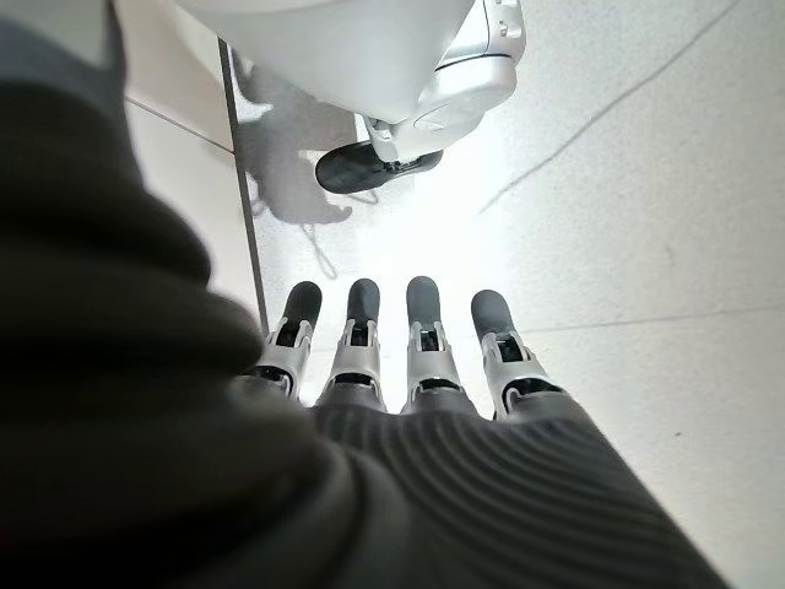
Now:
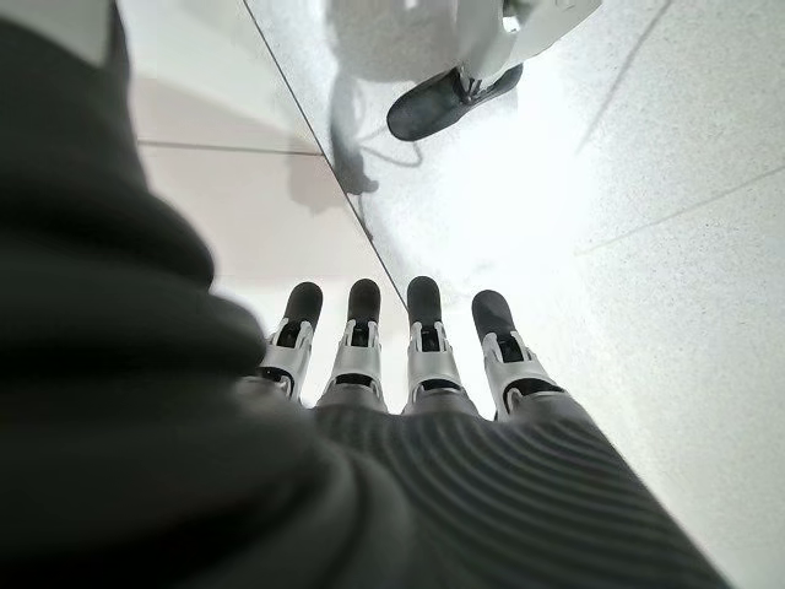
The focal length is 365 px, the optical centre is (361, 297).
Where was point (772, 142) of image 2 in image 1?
[612, 300]
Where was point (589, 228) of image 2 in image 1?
[457, 320]
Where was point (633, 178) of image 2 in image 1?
[501, 290]
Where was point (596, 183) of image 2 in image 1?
[472, 283]
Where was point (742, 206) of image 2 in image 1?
[577, 344]
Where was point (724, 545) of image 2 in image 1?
out of view
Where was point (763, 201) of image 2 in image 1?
[594, 346]
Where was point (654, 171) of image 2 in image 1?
[518, 290]
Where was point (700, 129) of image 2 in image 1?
[561, 269]
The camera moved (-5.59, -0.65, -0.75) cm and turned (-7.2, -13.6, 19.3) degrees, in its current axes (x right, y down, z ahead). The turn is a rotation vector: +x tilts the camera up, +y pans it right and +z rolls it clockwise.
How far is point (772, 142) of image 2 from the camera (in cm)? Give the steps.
Same point in image 1: (612, 300)
Lens distortion: too large to triangulate
Depth by eye ≈ 43.7 cm
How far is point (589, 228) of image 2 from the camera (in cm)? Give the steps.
Same point in image 1: (457, 320)
Lens distortion: small
Corrected for the turn = (457, 320) rotated by (7.2, 13.6, -19.3) degrees = (552, 223)
Shift in x = 552 - 589 = -37 px
Pixels from centre = 552 - 361 = 191 px
Depth = (focal length × move right - pixels from centre × move ahead) / shift = (365 × (-5.59) - 191 × (-0.75)) / (-37) = (-2040.35 - (-143.25)) / (-37) = -1897.1 / (-37) = 51.3 cm
